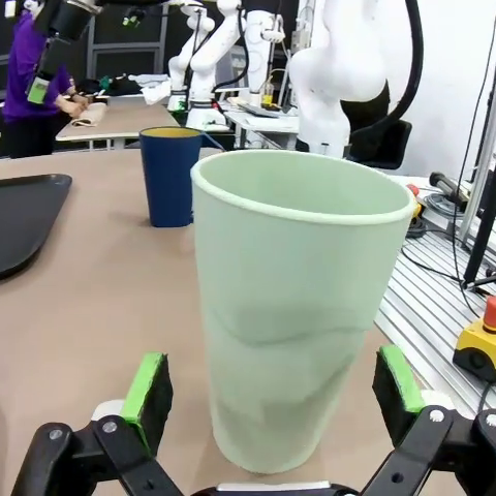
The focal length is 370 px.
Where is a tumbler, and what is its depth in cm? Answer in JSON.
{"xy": [299, 311], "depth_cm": 12.1}
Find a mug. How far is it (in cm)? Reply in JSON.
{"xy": [171, 176], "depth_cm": 41.9}
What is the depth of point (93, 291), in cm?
31.8
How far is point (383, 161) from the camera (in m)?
2.546
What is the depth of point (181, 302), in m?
0.322
